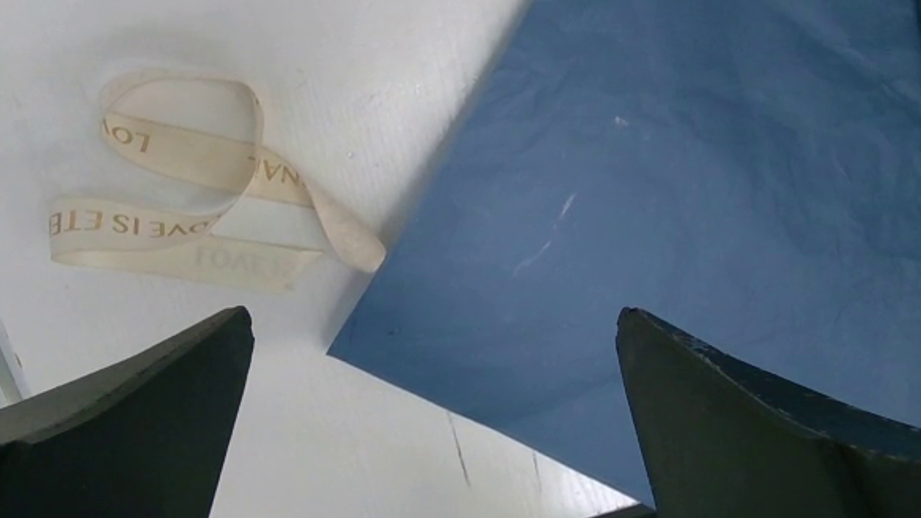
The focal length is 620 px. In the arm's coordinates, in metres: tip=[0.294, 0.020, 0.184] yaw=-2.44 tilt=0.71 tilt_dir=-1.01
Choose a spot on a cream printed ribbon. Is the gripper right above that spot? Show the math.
Cream printed ribbon: at (92, 232)
Where the gripper would land: (397, 223)
Error right in the picture ~ -0.136 m
Error up in the picture ~ 0.003 m
Picture right, in the arm's axes = (cos(yaw), sin(yaw)) = (cos(-2.44), sin(-2.44)) = (-0.764, -0.645)
Picture up, in the arm's axes = (-sin(yaw), cos(yaw)) = (0.645, -0.764)
Move = error right * picture right + error up * picture up = -0.136 * (-0.764, -0.645) + 0.003 * (0.645, -0.764) = (0.106, 0.085) m
Goal = tip + move = (0.294, 0.020) + (0.106, 0.085) = (0.400, 0.105) m
Distance to move = sqrt(0.106**2 + 0.085**2) = 0.136 m
Lined up (within 0.02 m)? 0.136 >= 0.02, so no
